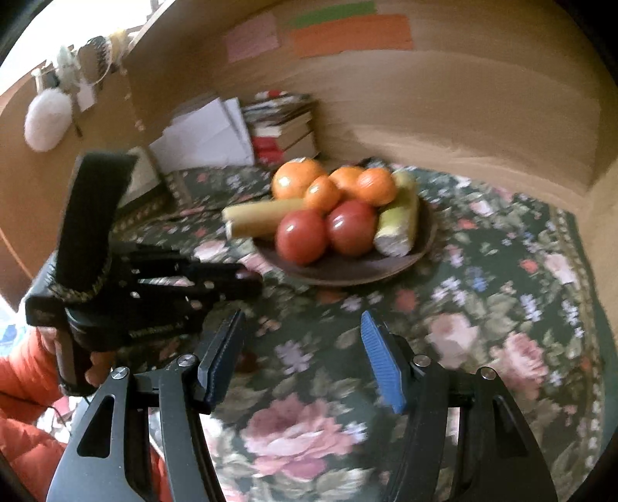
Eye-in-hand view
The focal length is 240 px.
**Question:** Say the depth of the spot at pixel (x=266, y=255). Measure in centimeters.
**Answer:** 21.9 cm

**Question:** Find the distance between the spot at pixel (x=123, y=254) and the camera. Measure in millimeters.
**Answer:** 149 mm

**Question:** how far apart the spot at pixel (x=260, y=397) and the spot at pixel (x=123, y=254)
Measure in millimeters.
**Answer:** 148 mm

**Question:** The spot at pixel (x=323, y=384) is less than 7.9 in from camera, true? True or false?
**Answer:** True

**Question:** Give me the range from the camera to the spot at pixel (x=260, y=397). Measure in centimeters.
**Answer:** 13.6 cm

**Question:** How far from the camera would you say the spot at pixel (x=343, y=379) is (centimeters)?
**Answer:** 13.8 cm

